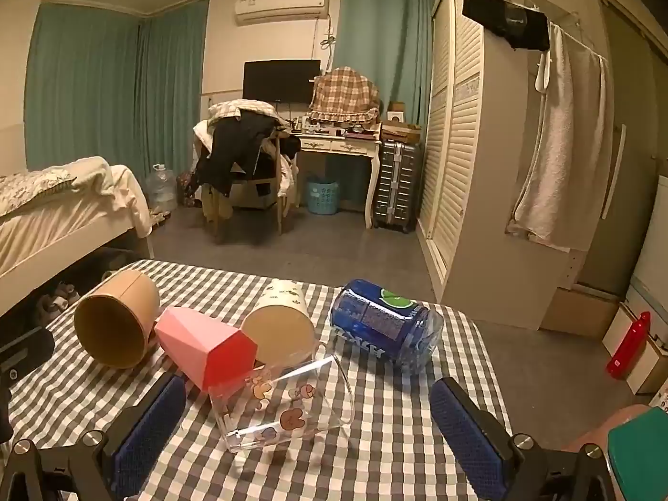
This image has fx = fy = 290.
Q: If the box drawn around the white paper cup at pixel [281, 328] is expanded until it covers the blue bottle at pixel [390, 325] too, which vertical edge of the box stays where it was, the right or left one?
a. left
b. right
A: a. left
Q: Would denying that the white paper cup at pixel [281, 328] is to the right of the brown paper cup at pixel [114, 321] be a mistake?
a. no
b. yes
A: b. yes
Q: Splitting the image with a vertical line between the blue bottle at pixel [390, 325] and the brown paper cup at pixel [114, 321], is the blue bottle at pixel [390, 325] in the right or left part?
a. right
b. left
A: a. right
